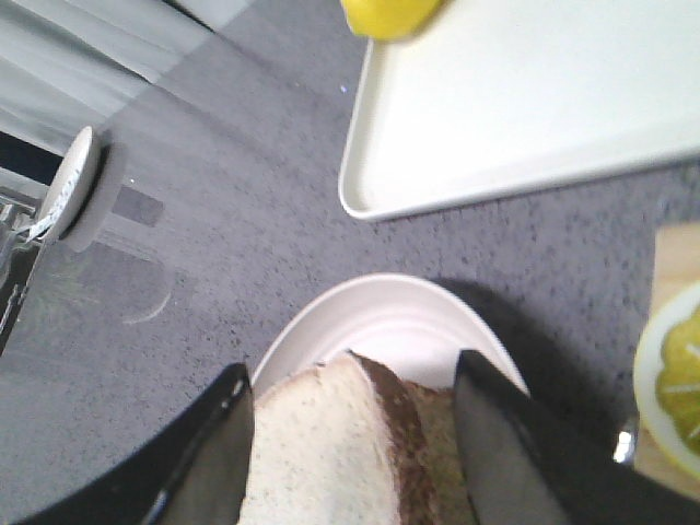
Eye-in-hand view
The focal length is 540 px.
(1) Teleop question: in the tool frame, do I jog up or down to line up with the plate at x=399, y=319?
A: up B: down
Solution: B
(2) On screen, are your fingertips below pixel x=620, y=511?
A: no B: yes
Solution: A
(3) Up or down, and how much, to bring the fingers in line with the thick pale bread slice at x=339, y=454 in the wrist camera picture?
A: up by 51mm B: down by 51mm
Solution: B
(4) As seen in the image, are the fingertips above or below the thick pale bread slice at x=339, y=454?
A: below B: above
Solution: B
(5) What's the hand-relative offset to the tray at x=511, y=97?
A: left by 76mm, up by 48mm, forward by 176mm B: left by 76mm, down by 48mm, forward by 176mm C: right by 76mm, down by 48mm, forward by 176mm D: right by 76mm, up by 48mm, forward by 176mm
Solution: D
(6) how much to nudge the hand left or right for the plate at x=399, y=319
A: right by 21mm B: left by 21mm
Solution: A
